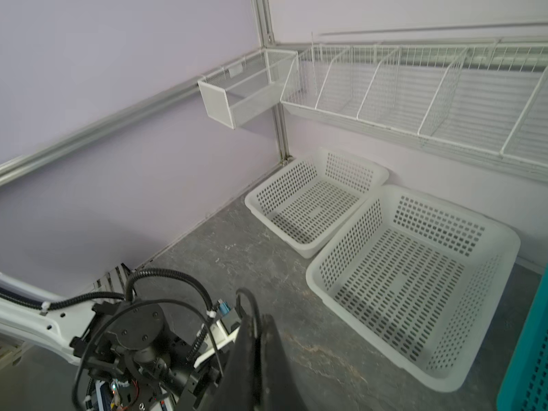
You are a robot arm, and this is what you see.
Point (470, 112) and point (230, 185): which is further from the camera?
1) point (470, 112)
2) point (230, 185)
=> 2
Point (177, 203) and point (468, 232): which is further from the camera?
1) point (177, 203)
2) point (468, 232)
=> 1
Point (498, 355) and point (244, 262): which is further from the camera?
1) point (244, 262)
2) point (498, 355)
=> 1
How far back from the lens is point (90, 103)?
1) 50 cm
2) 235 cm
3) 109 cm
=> 1
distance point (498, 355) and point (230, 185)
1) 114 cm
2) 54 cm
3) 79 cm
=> 3
